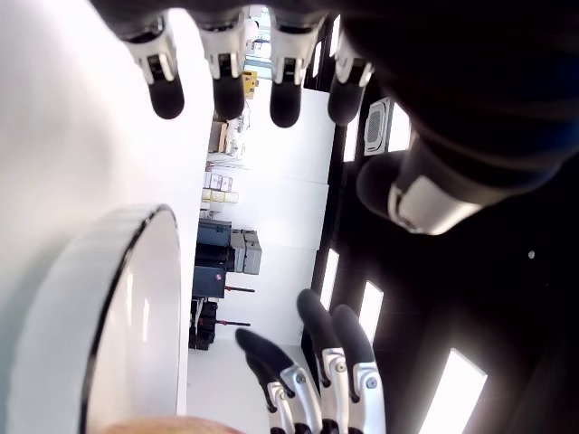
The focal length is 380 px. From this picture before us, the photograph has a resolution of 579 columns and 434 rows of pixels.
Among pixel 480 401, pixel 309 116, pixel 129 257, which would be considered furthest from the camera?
pixel 309 116

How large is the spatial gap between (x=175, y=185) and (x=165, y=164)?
0.07 m

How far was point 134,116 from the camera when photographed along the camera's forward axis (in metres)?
0.18

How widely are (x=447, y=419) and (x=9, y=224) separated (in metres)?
3.03

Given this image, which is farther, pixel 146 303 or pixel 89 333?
pixel 146 303

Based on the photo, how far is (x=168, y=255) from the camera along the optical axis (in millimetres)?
171

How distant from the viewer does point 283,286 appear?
536.5 centimetres

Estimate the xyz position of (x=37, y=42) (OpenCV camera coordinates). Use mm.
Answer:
(-65, -46, 70)

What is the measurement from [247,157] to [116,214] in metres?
5.05

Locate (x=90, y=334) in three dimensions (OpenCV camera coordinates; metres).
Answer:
(-0.038, 0.022, 0.062)

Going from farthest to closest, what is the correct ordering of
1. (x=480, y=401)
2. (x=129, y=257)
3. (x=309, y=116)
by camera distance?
1. (x=309, y=116)
2. (x=480, y=401)
3. (x=129, y=257)

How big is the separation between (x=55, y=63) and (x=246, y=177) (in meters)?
5.08

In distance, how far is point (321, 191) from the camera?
5.09 metres

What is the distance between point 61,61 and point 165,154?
0.672 feet

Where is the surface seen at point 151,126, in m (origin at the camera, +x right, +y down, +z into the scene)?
(-0.088, -0.060, 0.228)

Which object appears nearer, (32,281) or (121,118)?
(32,281)

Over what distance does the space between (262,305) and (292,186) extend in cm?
177.8

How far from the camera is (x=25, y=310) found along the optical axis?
82 millimetres

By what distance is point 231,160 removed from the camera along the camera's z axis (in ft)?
16.67

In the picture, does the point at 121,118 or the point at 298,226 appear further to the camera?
the point at 298,226

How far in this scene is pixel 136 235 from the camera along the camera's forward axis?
0.09 metres

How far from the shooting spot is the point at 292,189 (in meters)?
5.11

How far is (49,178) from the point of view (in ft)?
0.31
